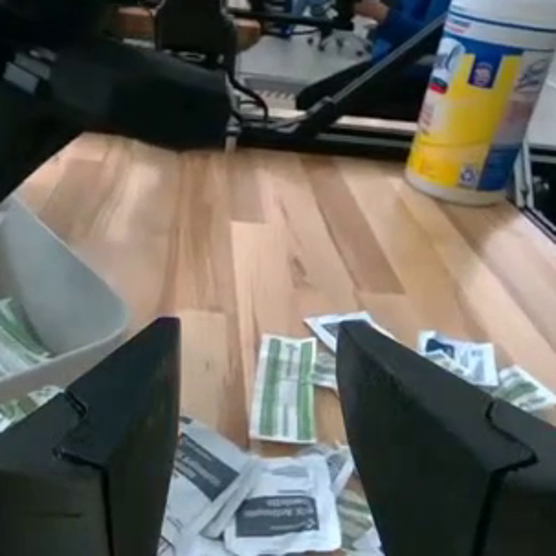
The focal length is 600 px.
### How wide do my fingers need to spread to hold the green-and-white strip packet at (281, 422)? [inches]
About 1.4 inches

### i need the depth for the green-and-white strip packet at (281, 422)
[inches]
About 12.7 inches

### How far off is the white packet at (287, 514) from whoever took this picture? [inches]
About 10.6 inches

